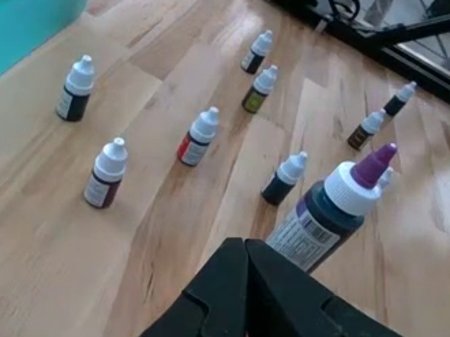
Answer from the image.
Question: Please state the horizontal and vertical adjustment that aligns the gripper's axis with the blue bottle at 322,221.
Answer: Right 5.0 cm; down 4.3 cm

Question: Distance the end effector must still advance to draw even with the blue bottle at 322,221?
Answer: 11.9 cm

